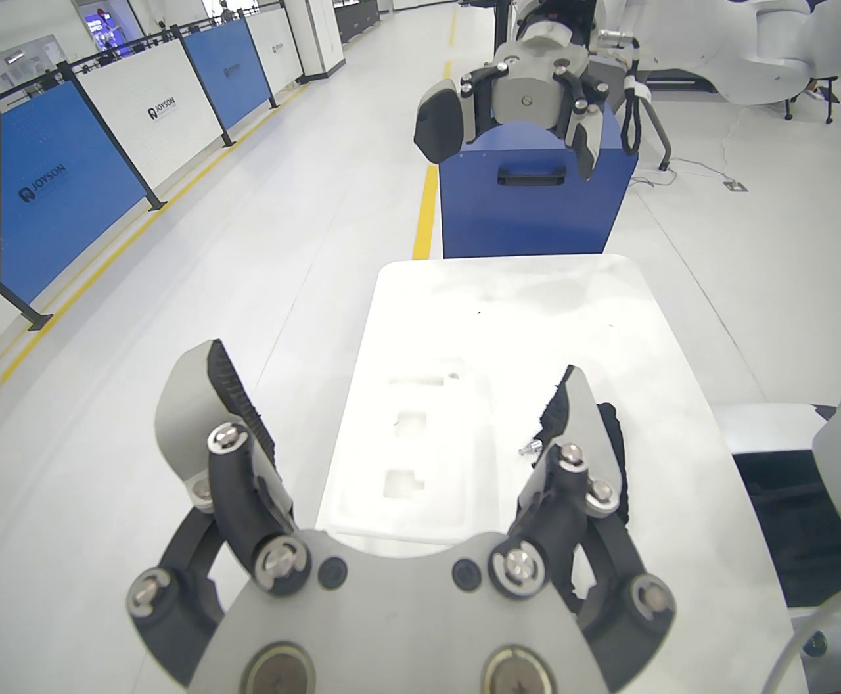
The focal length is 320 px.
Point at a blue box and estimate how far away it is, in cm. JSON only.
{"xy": [486, 217], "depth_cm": 77.1}
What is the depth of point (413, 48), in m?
4.97
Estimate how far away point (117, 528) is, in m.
1.07
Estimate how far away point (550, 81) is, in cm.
22.8
